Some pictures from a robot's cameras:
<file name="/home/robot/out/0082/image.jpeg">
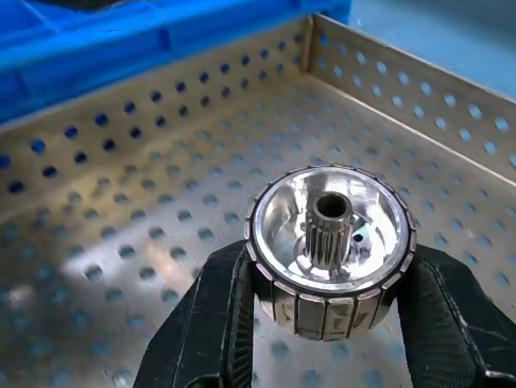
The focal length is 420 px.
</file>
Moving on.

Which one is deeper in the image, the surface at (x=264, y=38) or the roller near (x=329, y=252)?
the surface at (x=264, y=38)
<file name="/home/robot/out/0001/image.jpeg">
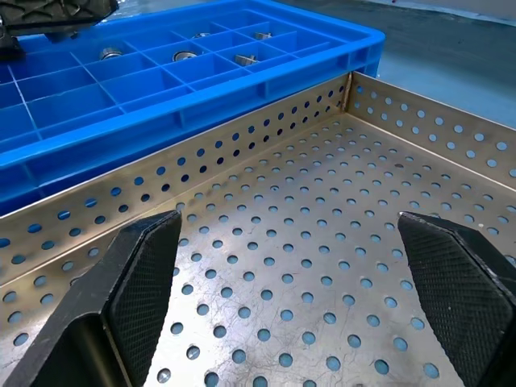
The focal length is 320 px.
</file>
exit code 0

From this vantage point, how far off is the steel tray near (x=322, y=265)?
18.5 cm
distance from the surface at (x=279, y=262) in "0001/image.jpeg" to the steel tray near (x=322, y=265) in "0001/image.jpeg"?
2.5 cm
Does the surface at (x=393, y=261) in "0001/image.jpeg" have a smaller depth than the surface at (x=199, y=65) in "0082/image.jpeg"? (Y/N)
Y
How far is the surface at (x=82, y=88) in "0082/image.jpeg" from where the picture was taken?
19.5 cm
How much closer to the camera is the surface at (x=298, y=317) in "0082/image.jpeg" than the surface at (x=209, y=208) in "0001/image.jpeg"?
13.9 cm
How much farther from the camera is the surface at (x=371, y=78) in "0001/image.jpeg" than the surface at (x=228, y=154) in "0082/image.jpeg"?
4.8 cm
